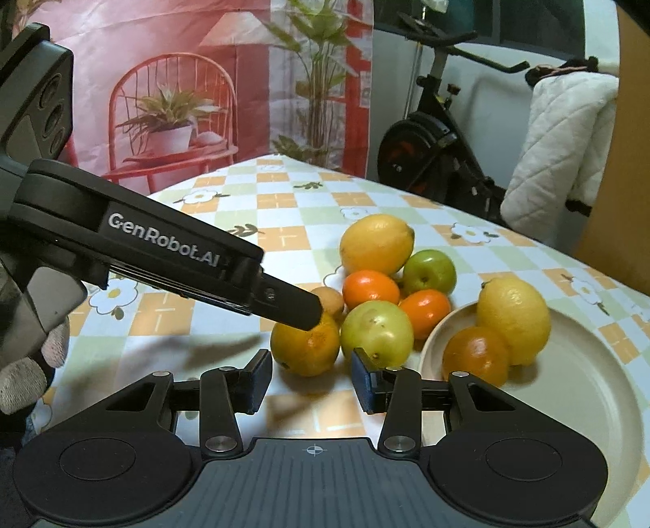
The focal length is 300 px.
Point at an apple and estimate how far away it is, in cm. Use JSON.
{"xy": [376, 333], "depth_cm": 17.1}
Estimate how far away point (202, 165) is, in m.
0.900
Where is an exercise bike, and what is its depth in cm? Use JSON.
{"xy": [439, 142], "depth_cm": 100.7}
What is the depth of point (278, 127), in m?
0.928
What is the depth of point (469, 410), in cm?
6.5
